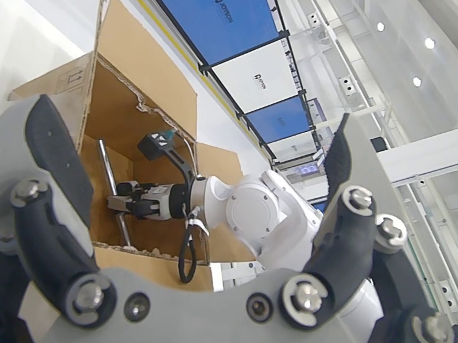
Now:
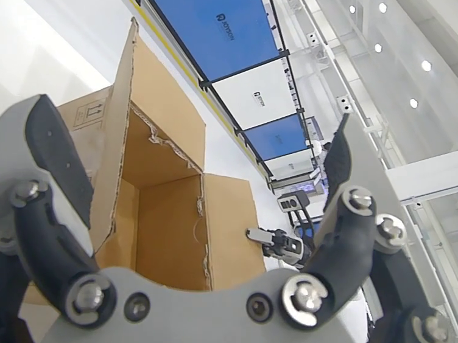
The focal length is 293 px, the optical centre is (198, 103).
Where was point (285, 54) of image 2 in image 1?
[285, 35]
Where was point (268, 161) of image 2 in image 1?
[271, 144]
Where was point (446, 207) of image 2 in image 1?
[450, 184]
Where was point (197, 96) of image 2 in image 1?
[197, 80]
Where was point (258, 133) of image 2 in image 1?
[260, 116]
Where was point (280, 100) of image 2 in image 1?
[281, 81]
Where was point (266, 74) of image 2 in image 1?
[266, 56]
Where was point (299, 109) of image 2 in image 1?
[301, 90]
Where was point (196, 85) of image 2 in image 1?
[196, 70]
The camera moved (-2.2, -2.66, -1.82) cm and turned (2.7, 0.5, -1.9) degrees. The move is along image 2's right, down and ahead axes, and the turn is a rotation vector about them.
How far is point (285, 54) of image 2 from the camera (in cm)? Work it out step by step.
In image 1: (285, 35)
Lens distortion: small
With the camera's turn undone = (285, 35) rotated by (-2.7, -0.5, 1.9) degrees = (283, 52)
Shift in x = 283 - 285 = -2 px, too small to triangulate
Depth ≈ 346.8 cm
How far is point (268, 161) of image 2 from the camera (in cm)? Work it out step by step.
In image 1: (271, 144)
Lens distortion: small
With the camera's turn undone = (271, 144) rotated by (-2.7, -0.5, 1.9) degrees = (267, 160)
Shift in x = 267 - 268 = -1 px, too small to triangulate
Depth ≈ 540.4 cm
